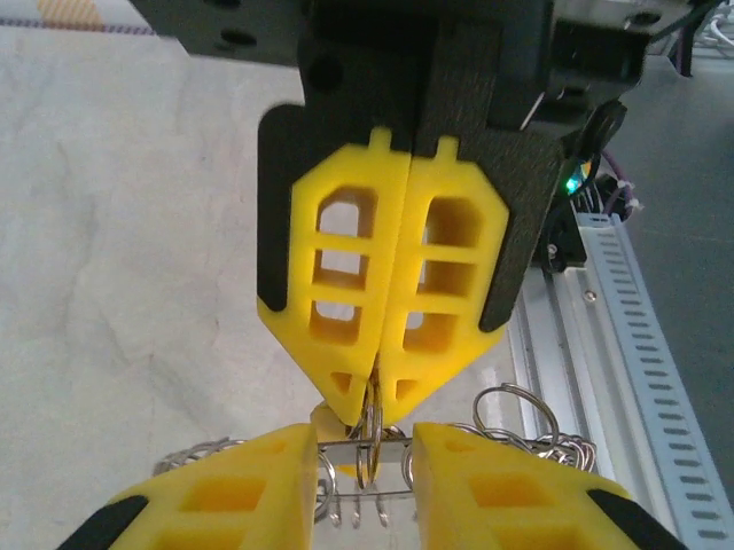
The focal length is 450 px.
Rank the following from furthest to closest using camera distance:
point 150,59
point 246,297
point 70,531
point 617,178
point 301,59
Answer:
point 150,59, point 617,178, point 246,297, point 70,531, point 301,59

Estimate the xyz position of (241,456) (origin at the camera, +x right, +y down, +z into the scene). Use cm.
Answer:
(-2.0, 3.0, 7.5)

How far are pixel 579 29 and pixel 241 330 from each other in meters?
0.317

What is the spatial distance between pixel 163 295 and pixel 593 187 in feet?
1.421

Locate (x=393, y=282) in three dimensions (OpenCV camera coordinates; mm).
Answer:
(6, 1, 86)

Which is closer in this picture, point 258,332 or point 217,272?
point 258,332

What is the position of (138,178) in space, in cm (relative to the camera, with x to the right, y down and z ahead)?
(-22.6, -10.0, 45.6)

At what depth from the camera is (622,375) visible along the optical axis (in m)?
0.347

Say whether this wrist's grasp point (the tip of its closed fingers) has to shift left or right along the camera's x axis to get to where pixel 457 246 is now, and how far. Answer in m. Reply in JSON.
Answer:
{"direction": "right", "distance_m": 0.017}

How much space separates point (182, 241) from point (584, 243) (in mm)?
374

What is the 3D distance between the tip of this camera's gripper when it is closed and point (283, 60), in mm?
84

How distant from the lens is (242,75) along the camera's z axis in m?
0.570

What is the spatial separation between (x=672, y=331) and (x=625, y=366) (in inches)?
2.35

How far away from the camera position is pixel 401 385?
3.89 inches

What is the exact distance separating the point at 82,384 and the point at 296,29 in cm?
34.0

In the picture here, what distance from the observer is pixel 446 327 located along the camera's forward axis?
93mm

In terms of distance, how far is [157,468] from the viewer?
296 millimetres

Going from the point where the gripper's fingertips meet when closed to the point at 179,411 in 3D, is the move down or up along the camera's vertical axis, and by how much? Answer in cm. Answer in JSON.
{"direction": "down", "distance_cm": 6.1}

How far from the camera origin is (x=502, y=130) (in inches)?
2.92

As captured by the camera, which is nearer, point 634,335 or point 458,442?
point 458,442

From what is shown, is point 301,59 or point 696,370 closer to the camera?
point 301,59

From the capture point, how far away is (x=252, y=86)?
55.6 cm

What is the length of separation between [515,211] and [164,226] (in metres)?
0.402

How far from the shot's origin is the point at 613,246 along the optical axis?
42.3 cm

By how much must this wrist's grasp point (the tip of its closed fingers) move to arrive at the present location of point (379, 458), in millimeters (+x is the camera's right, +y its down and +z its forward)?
(3, 7, 11)

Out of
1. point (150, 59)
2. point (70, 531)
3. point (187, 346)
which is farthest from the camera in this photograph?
point (150, 59)

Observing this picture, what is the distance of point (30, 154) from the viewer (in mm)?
471
